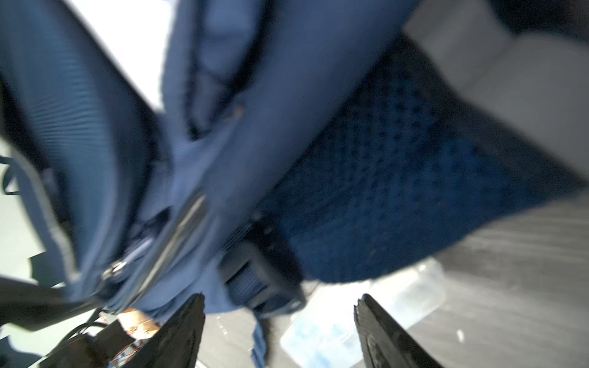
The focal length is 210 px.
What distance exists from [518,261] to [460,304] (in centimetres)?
3.2

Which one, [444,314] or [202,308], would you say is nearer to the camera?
[202,308]

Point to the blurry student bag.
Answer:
[367,190]

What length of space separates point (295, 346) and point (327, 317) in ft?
0.196

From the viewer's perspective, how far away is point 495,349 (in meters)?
0.097

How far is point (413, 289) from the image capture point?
4.31 inches

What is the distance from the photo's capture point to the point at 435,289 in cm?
10.4

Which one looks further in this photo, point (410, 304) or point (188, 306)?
point (410, 304)

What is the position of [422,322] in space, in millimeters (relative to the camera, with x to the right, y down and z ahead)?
(76, 71, 113)

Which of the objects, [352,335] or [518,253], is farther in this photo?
[352,335]

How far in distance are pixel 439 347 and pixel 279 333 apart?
0.131 meters

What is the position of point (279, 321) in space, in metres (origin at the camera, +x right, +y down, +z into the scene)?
(-0.005, 0.118, 0.189)

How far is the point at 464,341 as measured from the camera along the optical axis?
4.06 inches

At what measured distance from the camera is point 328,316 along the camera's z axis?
0.497 ft

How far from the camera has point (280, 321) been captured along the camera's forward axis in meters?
0.187

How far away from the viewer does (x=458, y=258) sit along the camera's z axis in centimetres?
9.4

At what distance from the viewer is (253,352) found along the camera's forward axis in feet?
0.748
